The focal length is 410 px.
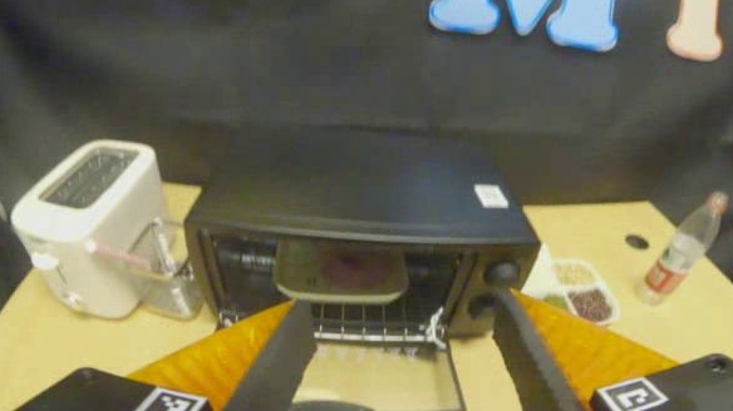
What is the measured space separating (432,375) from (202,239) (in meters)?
0.306

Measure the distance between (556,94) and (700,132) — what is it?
438 mm

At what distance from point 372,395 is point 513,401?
0.160 m

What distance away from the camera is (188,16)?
0.525 m

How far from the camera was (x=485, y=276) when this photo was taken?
399 mm

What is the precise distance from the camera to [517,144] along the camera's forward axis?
701mm

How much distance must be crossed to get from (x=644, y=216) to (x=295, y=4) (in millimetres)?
851

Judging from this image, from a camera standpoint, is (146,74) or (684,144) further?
(684,144)

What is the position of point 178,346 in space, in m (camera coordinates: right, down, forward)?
(-0.229, 0.210, 0.435)

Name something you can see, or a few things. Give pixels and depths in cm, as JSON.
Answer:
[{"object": "electric oven", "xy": [359, 229], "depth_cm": 36.5}, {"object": "toaster", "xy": [88, 223], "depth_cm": 36.7}, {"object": "bottle", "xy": [679, 248], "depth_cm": 45.0}, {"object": "compartment tray", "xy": [579, 288], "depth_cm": 54.3}, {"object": "tabletop", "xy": [692, 317], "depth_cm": 46.4}, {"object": "small white sticker", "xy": [488, 196], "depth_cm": 44.3}]

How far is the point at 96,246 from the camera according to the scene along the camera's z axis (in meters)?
0.370

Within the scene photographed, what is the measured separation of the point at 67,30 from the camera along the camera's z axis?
20.01 inches

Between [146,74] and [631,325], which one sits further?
[146,74]

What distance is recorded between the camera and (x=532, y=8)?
0.548 meters

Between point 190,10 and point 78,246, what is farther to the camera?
point 190,10

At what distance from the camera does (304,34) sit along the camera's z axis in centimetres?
56.3

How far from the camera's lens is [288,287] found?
0.452 metres

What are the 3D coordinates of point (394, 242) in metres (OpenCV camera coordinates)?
(0.025, 0.039, 0.364)
